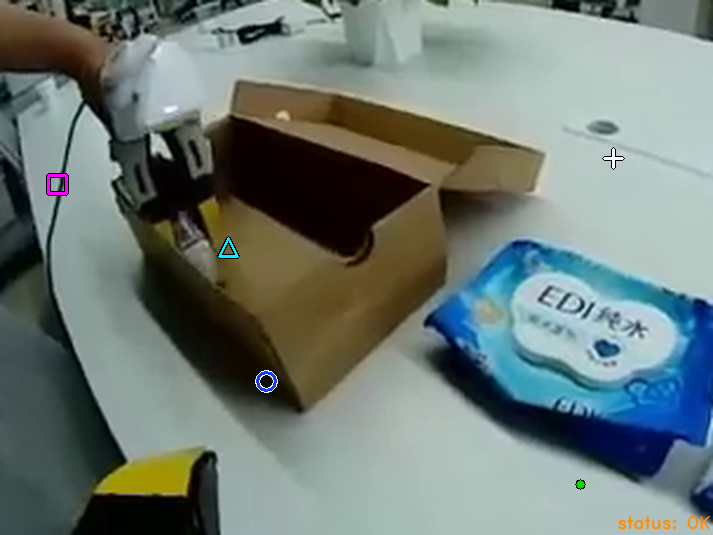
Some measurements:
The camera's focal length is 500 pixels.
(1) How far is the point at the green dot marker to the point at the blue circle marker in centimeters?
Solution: 22.2 centimeters
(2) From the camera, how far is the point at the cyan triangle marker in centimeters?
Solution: 48.7 centimeters
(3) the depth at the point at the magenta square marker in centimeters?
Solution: 74.9 centimeters
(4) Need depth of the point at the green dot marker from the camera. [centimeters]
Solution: 24.0 centimeters
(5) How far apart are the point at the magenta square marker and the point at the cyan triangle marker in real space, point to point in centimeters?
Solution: 49.9 centimeters
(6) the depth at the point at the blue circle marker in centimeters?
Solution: 35.1 centimeters
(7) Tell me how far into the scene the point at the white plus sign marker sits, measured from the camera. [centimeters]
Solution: 48.4 centimeters
